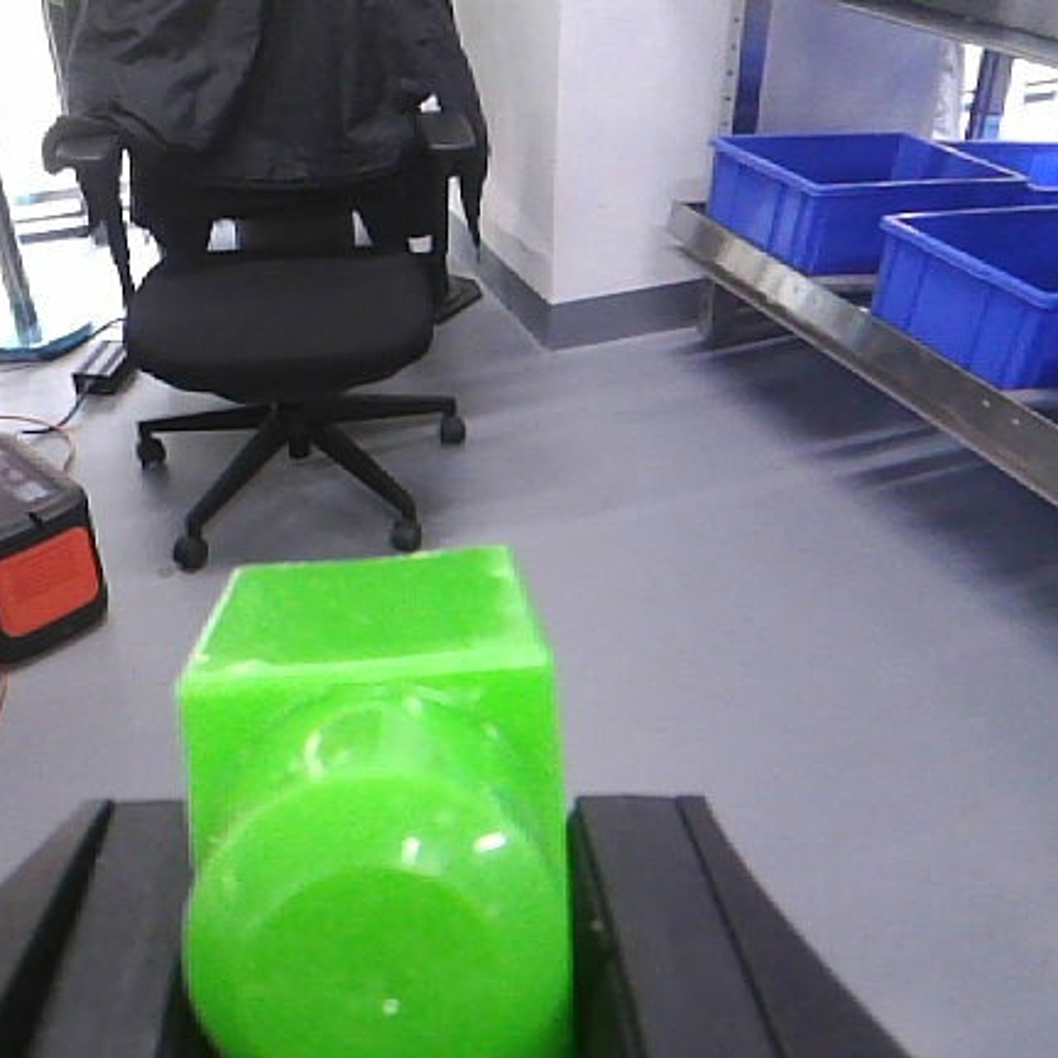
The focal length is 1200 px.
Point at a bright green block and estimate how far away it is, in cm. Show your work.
Position in the image: (363, 699)
Opposite edges: (191, 870), (566, 857)
Size in pixels = sqrt((566 - 191)**2 + (870 - 857)**2) = 375 px
True size ~ 2.9 cm
Distance = focal length * true size / size in pixels = 1200 * 2.9 / 375 = 9.3 cm
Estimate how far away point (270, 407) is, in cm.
233.4
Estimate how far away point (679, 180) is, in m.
2.577
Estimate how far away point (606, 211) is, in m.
2.595
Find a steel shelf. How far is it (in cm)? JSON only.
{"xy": [941, 393], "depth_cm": 185.2}
